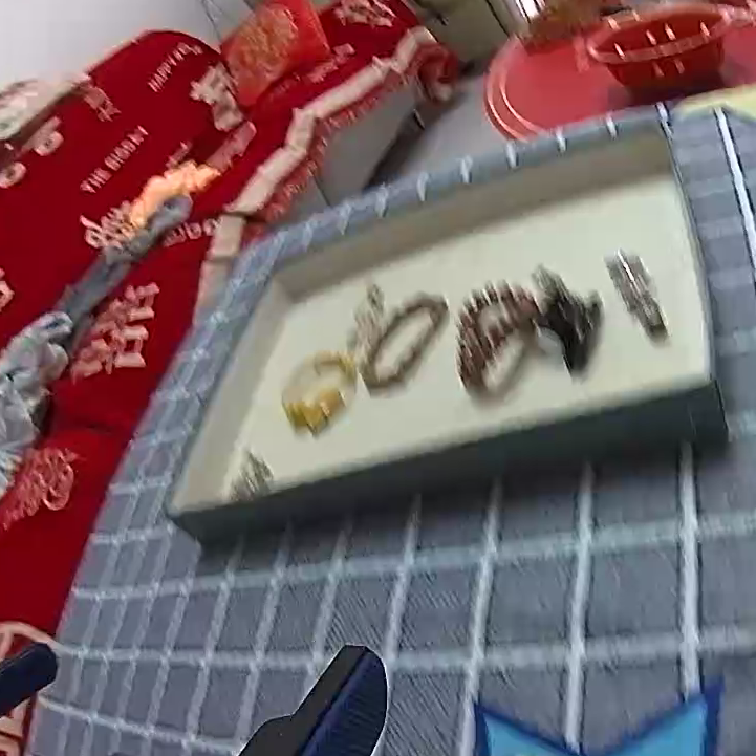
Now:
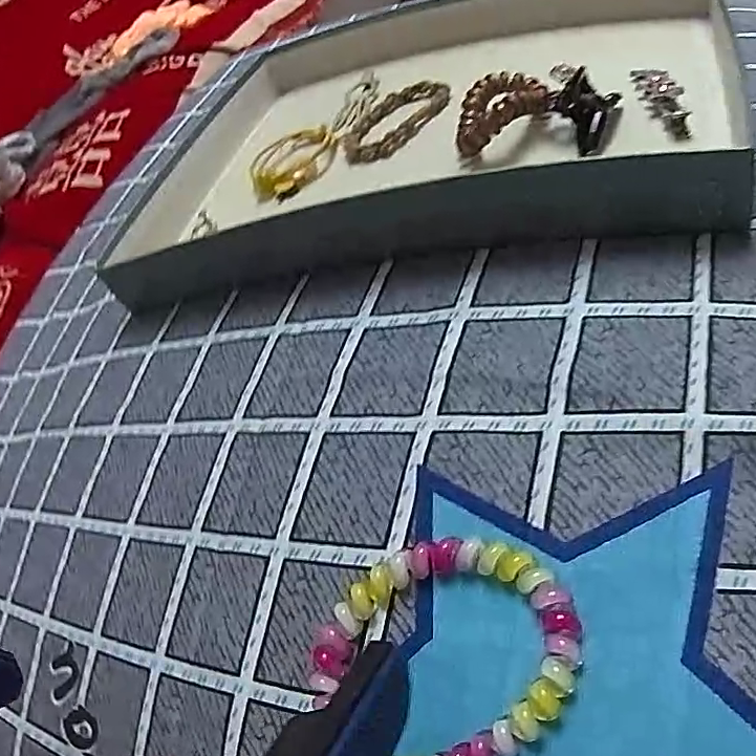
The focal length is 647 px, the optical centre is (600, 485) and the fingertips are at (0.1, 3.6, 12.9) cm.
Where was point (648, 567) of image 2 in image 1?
out of view
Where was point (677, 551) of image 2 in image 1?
[682, 754]
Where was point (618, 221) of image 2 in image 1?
[610, 442]
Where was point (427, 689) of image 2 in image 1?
out of view
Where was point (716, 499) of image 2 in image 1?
[711, 707]
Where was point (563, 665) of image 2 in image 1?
out of view
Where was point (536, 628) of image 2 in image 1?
out of view
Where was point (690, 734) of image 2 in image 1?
out of view
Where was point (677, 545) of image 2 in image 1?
[682, 750]
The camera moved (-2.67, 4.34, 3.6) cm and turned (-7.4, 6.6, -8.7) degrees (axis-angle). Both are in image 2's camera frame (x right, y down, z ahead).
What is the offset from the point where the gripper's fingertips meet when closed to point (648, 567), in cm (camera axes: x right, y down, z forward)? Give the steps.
Same point in image 1: out of view, so can't triangulate
Depth ≈ 16.0 cm
Right of the camera = (x - centre x) × depth / focal length = (648 - 600) × 16.0 / 647 = 1.2 cm
Down from the camera = (y - centre y) × depth / focal length = (567 - 485) × 16.0 / 647 = 2.0 cm
Offset = (right, down, depth) - fingertips = (1.2, 2.0, 16.0) - (0.1, 3.6, 12.9) = (1.1, -1.6, 3.1) cm
Between the fingers? no
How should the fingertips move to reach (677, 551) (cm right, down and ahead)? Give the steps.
Same point in image 1: (682, 754)
Lens distortion: too large to triangulate
Depth ≈ 16.1 cm
Right of the camera = (x - centre x) × depth / focal length = (677 - 600) × 16.1 / 647 = 1.9 cm
Down from the camera = (y - centre y) × depth / focal length = (551 - 485) × 16.1 / 647 = 1.6 cm
Offset = (right, down, depth) - fingertips = (1.9, 1.6, 16.1) - (0.1, 3.6, 12.9) = (1.8, -2.0, 3.2) cm
Between the fingers? no
